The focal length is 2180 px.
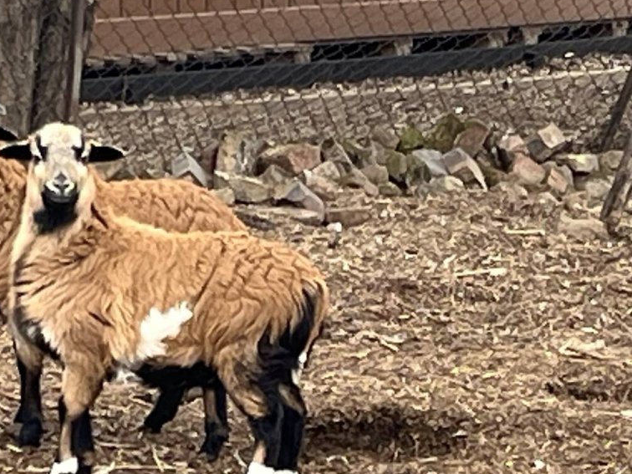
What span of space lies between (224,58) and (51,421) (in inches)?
228

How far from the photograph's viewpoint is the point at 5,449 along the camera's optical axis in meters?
6.58

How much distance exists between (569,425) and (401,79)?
6.21 metres

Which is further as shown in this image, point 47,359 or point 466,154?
point 466,154

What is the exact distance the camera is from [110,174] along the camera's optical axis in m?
9.90

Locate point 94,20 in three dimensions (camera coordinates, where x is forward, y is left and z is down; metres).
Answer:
(11.27, 1.14, -1.12)

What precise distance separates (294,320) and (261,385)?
0.20 metres

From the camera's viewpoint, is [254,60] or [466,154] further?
[254,60]

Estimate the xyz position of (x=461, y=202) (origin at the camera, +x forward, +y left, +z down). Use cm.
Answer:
(998, -66, -16)

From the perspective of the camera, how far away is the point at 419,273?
870cm

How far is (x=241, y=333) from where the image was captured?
585 cm

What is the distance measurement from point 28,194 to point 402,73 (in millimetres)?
6822

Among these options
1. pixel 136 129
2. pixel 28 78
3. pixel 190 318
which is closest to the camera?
pixel 190 318

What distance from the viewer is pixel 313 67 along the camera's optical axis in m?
12.5

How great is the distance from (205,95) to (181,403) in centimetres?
513

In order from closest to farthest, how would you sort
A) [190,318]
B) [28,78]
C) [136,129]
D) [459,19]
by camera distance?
[190,318], [28,78], [136,129], [459,19]

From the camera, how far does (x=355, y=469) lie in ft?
21.1

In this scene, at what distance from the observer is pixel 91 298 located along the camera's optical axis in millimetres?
6049

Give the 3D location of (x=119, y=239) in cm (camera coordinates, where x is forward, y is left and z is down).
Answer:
(618, 56, 1)

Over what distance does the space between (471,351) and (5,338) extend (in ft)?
5.45

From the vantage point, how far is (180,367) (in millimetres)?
5971

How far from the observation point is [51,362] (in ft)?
23.2

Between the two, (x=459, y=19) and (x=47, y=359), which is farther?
(x=459, y=19)
